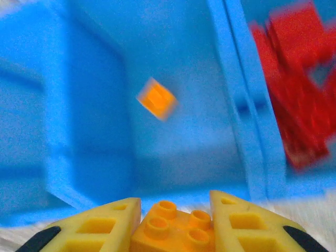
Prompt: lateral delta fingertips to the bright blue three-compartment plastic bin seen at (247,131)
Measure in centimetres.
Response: Roughly 4.4 centimetres right.

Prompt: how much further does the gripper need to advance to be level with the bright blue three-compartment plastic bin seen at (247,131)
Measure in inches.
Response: It's 1.4 inches.

